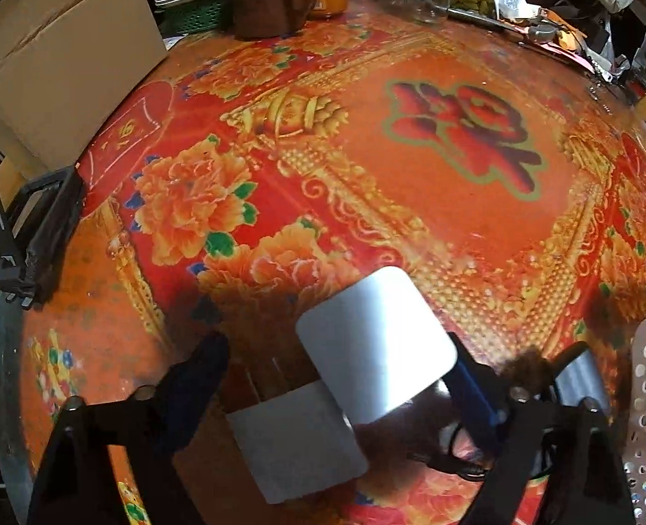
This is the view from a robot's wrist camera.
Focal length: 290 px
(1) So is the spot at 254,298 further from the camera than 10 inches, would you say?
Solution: no
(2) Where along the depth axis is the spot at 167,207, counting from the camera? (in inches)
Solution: I'd estimate 6.8 inches.
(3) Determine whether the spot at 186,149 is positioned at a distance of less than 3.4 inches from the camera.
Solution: no
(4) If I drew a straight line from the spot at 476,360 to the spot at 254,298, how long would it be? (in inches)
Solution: Somewhere around 4.9 inches.
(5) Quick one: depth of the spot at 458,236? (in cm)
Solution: Approximately 15.5 centimetres.
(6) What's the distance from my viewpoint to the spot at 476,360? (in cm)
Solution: It's about 12.9 centimetres away.
